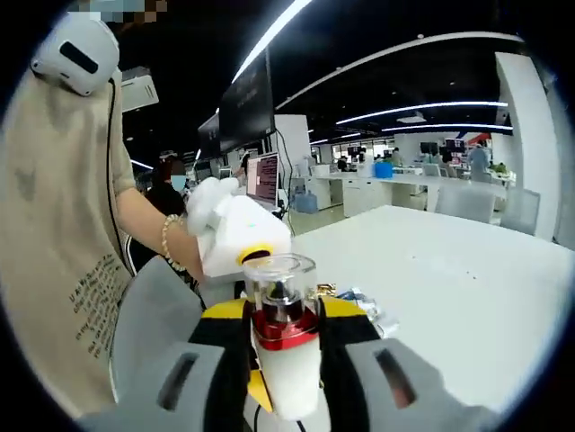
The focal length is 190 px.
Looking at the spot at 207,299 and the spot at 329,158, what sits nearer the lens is the spot at 207,299.
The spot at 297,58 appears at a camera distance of 213 cm.
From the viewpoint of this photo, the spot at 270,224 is 13 cm away.
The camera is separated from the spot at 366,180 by 264 cm.
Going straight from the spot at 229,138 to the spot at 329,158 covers 462 cm.
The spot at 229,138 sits 87 cm from the camera.
